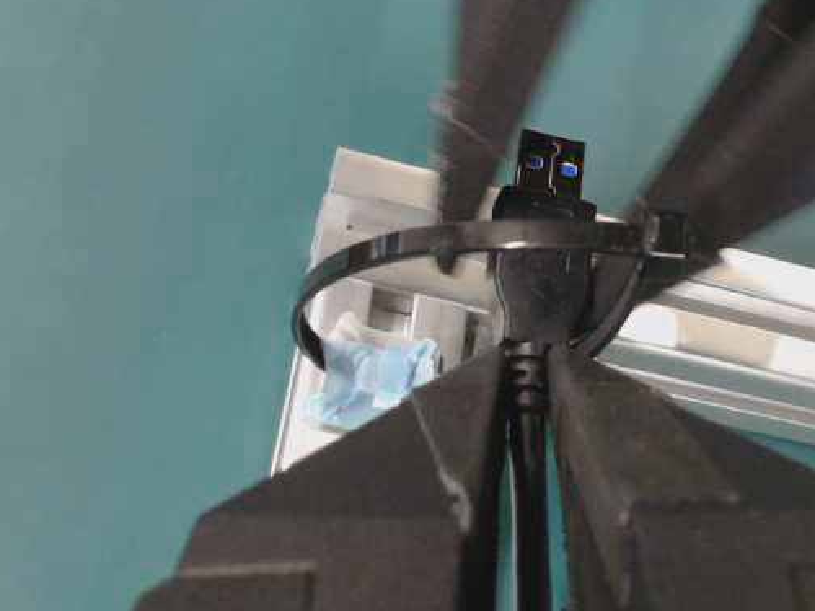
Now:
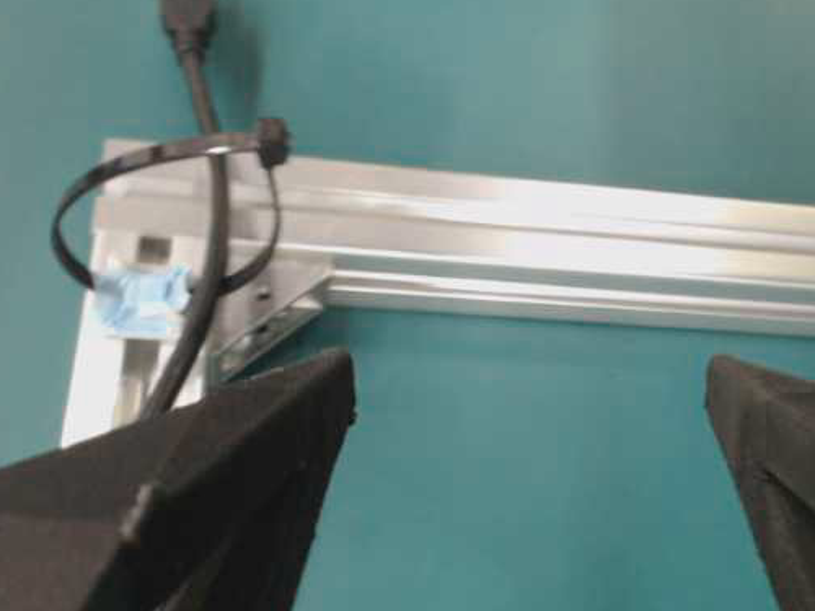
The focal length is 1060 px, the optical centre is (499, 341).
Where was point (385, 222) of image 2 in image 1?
[672, 309]
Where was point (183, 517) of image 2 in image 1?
on the gripper
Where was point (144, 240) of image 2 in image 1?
[376, 295]
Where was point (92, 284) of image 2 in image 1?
[322, 360]
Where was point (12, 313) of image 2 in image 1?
[182, 351]
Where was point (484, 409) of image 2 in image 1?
hidden
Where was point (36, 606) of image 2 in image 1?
on the gripper
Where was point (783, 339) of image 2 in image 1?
out of view
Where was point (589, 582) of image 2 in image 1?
out of view
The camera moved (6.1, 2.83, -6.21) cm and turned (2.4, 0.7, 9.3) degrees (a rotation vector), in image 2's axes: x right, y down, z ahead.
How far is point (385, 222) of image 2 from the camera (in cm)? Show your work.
Match in image 1: (672, 309)
Lens distortion: small
With the camera's turn undone = (672, 309) rotated by (-2.4, -0.7, -9.3) degrees = (655, 327)
Shift in x = 655 - 385 = 270 px
Pixels from centre = 655 - 499 = 156 px
Depth = (focal length · move right - pixels from centre · move ahead) / shift = (1060 · 6.1 - 156 · (-6.21)) / 270 = (6466 - (-968.76)) / 270 = 7434.76 / 270 = 27.5 cm
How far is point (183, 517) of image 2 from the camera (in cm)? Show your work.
Match in image 1: it moves with the camera, so can't triangulate
Depth ≈ 8.8 cm
